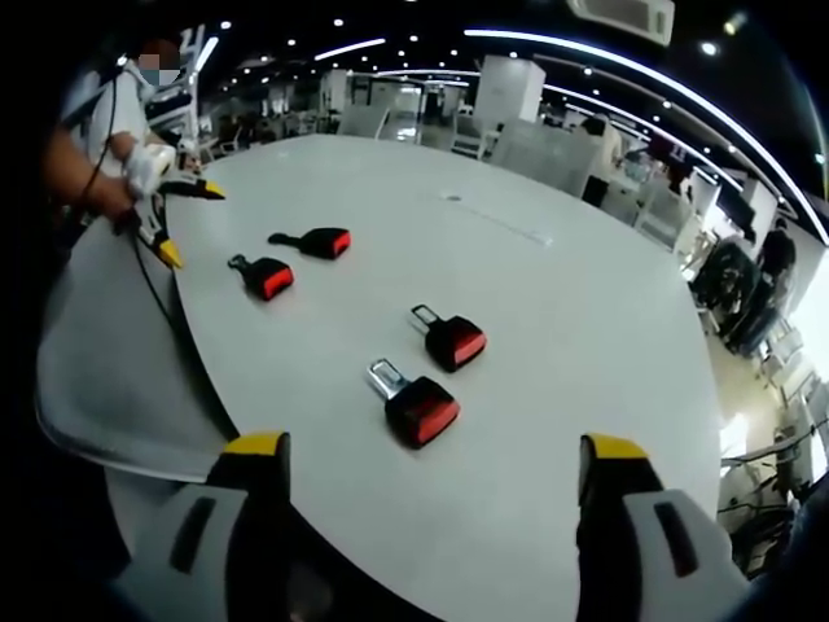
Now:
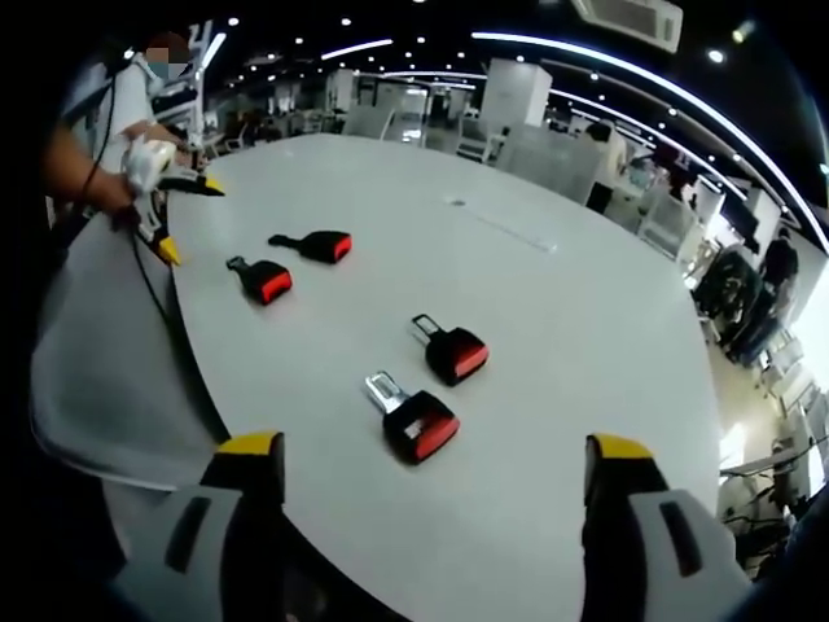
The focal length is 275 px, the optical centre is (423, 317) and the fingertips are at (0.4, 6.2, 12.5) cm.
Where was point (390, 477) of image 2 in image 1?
[392, 462]
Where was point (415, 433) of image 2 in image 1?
[417, 417]
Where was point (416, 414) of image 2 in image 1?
[417, 399]
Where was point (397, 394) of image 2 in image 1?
[397, 381]
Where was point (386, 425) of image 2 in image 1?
[388, 411]
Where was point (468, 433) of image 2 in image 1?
[468, 417]
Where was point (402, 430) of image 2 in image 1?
[403, 415]
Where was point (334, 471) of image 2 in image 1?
[338, 458]
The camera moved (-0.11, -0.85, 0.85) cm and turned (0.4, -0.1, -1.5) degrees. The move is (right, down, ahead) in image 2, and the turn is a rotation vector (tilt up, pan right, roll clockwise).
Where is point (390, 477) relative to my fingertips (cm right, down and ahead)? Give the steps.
In image 1: (392, 462)
Lens distortion: too large to triangulate
Depth ≈ 18.8 cm
Right of the camera ≈ -2.6 cm
Down from the camera ≈ 12.6 cm
Offset = (right, down, depth) - fingertips = (-2.6, 12.6, 18.8) - (0.4, 6.2, 12.5) = (-3.0, 6.4, 6.3) cm
If I closed now, would that point be between the fingertips? no
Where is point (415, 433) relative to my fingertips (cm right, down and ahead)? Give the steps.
In image 1: (417, 417)
Lens distortion: too large to triangulate
Depth ≈ 19.4 cm
Right of the camera ≈ -0.6 cm
Down from the camera ≈ 8.7 cm
Offset = (right, down, depth) - fingertips = (-0.6, 8.7, 19.4) - (0.4, 6.2, 12.5) = (-1.0, 2.5, 6.9) cm
If I closed now, would that point be between the fingertips? no
